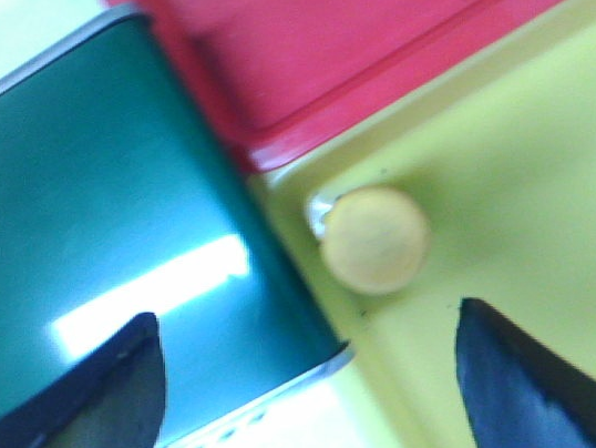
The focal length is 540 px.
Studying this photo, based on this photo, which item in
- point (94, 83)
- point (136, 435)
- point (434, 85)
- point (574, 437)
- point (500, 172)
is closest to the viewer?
point (574, 437)

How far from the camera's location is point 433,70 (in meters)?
0.23

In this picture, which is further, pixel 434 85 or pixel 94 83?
pixel 434 85

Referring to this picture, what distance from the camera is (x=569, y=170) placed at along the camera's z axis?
10.08 inches

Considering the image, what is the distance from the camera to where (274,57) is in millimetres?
269

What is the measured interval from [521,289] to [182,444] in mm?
166

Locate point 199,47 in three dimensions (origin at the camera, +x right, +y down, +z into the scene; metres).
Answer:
(-0.049, -0.089, 0.271)

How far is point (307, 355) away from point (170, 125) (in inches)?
3.93

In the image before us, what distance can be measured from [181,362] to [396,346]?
4.33 inches

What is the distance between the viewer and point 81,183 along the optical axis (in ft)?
0.69

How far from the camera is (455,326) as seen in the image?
266 millimetres

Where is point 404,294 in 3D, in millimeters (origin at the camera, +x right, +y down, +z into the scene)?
(52, 34, 268)

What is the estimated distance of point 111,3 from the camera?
242 millimetres

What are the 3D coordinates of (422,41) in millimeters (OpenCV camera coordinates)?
(56, -82, 243)

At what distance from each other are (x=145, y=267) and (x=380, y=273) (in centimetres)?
8.8

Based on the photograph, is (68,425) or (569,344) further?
(569,344)

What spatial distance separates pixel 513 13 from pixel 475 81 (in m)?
0.03

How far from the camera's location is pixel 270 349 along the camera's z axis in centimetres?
20.6

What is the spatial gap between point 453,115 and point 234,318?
0.466 ft

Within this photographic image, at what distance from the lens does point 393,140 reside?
0.26 meters

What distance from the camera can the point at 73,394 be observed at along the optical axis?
83 mm

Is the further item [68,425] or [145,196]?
[145,196]

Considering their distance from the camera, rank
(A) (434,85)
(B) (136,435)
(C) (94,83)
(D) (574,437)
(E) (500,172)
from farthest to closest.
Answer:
(E) (500,172) > (A) (434,85) > (C) (94,83) > (B) (136,435) > (D) (574,437)
